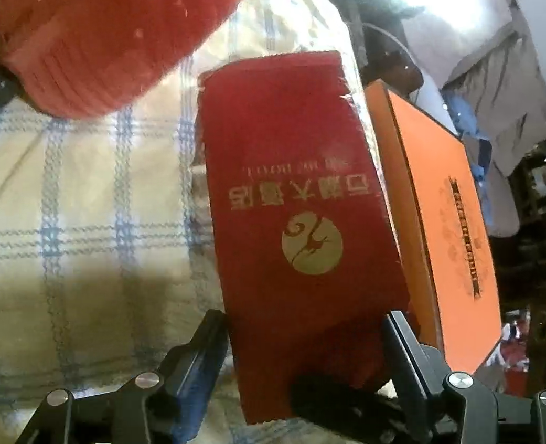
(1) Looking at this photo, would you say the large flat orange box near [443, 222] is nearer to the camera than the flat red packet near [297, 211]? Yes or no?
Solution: no
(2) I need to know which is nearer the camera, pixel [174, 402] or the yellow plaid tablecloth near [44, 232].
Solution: pixel [174, 402]
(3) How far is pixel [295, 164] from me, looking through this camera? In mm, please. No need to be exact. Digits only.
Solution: 130
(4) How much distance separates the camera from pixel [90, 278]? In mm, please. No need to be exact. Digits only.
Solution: 99
